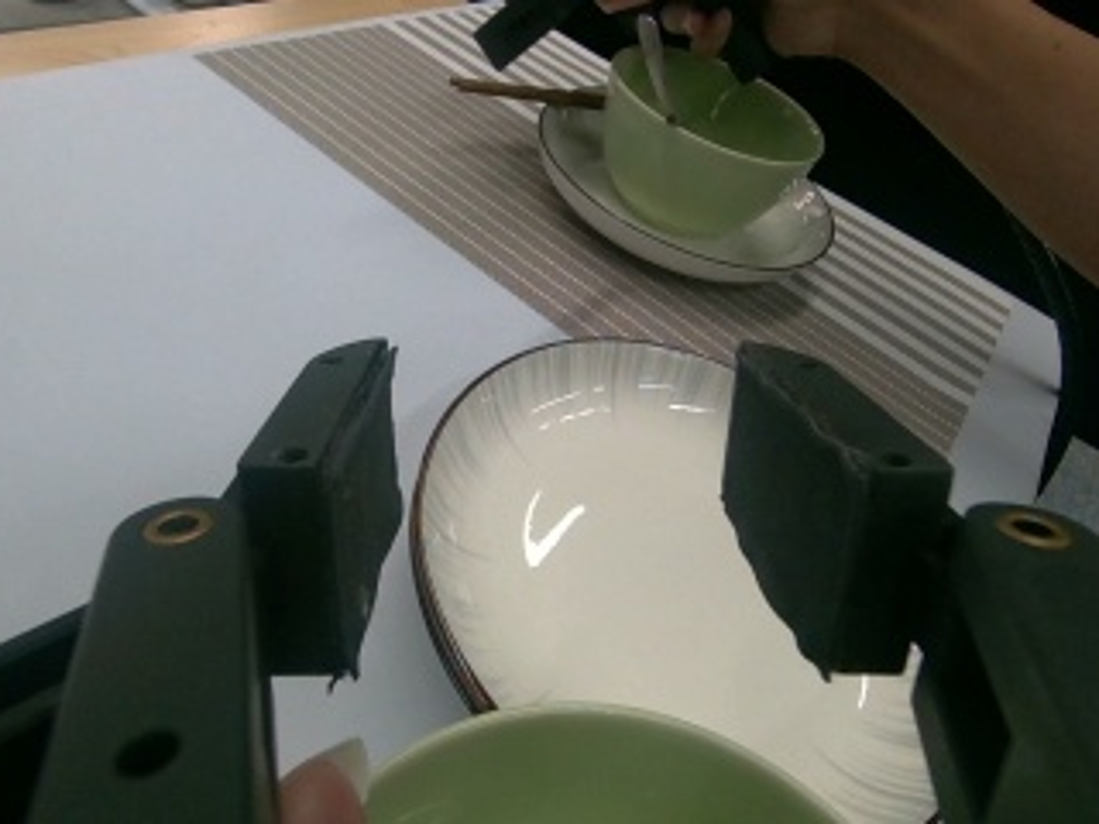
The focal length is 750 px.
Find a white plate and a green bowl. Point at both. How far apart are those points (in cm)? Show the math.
White plate: at (595, 568), depth ≈ 24.8 cm
Green bowl: at (595, 774), depth ≈ 13.3 cm
Gap in the image plane ≈ 1.8 cm
Depth gap = 24.8 - 13.3 = 11.5 cm
Straight-line distance = sqrt(gap in the image plane^2 + depth gap^2) = sqrt(1.8^2 + 11.5^2) = 11.6 cm
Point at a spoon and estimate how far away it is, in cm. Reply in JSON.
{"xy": [654, 53], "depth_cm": 38.5}
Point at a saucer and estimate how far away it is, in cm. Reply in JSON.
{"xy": [746, 259], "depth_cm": 40.9}
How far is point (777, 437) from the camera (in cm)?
9.3
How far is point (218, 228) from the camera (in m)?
0.328
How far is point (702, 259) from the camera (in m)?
0.370
